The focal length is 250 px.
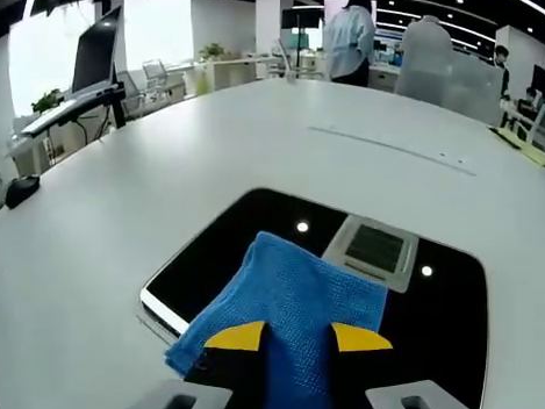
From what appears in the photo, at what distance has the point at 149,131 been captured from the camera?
47.0 cm

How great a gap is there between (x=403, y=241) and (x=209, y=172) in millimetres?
231

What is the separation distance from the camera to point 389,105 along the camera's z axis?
0.625m

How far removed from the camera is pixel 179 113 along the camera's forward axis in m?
0.575

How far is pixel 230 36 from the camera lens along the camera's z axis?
17.423 feet

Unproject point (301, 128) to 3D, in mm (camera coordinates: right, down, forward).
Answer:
(51, -137, 422)

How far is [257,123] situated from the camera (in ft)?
1.473

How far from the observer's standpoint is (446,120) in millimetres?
565

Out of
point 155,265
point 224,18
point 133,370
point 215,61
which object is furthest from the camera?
point 224,18

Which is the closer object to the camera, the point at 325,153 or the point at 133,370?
the point at 133,370

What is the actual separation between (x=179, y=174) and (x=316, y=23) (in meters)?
4.190

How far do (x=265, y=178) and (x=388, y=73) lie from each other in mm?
2819

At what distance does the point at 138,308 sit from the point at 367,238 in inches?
7.33

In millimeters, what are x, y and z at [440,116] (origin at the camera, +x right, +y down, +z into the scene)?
(513, -279, 589)

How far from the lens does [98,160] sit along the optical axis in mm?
374

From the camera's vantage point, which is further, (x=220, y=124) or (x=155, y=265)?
(x=220, y=124)

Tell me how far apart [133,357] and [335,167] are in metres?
0.287

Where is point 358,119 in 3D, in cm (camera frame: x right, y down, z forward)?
(18.1, -18.4, 47.7)

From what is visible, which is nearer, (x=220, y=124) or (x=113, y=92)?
(x=220, y=124)

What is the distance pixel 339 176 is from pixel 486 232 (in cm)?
18.9

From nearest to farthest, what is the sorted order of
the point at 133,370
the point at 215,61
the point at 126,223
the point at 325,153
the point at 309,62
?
the point at 133,370
the point at 126,223
the point at 325,153
the point at 215,61
the point at 309,62

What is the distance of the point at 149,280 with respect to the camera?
16.0 centimetres

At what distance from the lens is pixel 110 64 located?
46.7 cm
